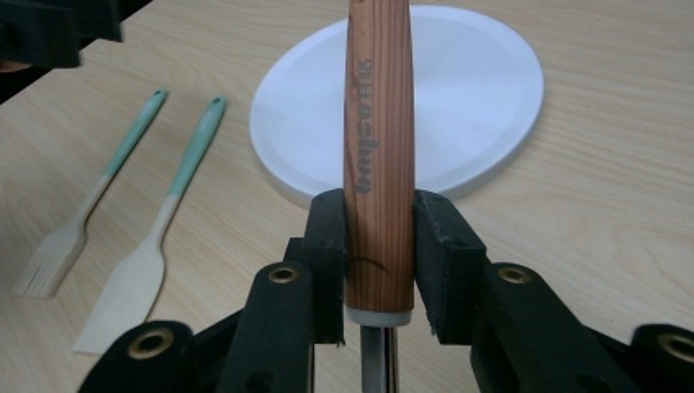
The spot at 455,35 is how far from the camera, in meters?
0.275m

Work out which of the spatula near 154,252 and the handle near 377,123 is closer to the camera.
the handle

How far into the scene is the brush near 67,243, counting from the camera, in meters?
0.246m

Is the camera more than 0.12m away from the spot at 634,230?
yes

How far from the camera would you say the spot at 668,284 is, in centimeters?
15.8cm

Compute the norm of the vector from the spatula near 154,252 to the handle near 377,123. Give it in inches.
7.9in

